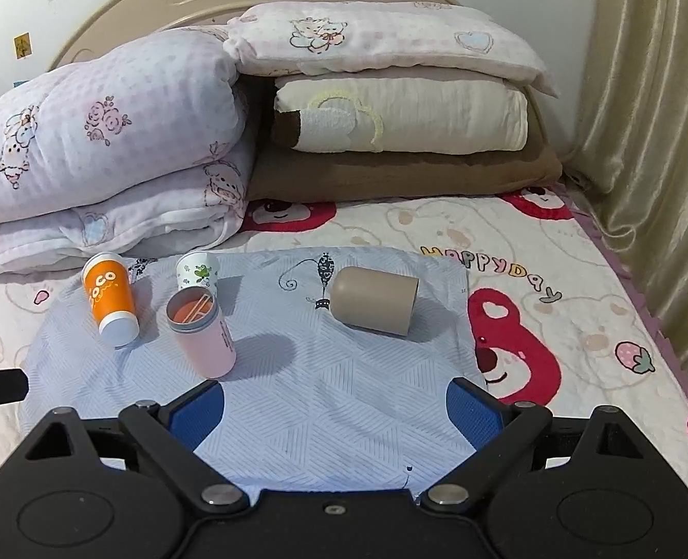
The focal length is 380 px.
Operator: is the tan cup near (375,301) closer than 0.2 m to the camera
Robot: No.
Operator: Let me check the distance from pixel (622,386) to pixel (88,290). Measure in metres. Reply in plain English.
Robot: I'd say 0.807 m.
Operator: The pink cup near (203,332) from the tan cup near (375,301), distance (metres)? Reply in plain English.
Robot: Somewhere around 0.204 m.
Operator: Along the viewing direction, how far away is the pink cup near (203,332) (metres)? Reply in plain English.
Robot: Its depth is about 0.381 m.
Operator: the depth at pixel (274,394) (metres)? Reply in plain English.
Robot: Pixel (274,394) sits about 0.434 m away.
